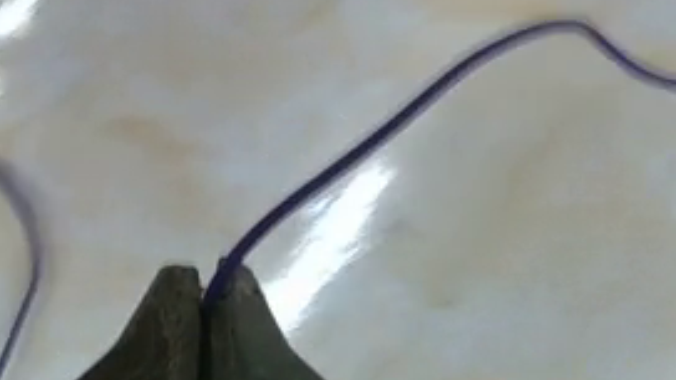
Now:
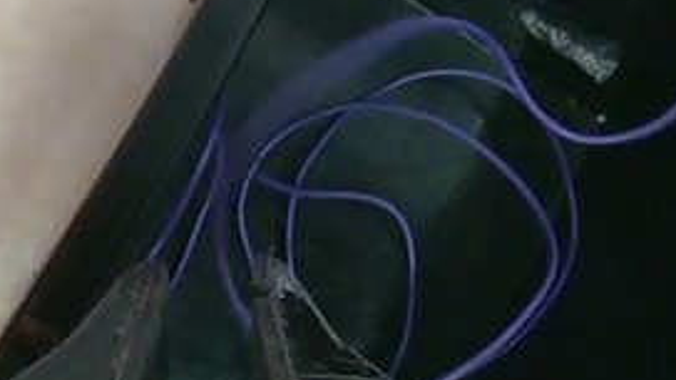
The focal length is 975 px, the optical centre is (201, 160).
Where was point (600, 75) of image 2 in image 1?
out of view
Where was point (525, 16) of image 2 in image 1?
out of view
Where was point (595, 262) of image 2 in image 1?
out of view
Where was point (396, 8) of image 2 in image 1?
out of view
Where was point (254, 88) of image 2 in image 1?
out of view
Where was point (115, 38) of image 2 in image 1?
out of view
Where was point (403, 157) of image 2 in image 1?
out of view
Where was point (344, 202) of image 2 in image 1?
out of view
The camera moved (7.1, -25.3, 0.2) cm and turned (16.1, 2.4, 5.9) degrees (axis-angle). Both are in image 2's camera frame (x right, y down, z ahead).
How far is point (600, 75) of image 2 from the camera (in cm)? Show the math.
Same point in image 1: out of view, so can't triangulate
Depth ~ 22.6 cm
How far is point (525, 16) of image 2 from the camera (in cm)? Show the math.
Same point in image 1: out of view, so can't triangulate
Depth ~ 22.3 cm
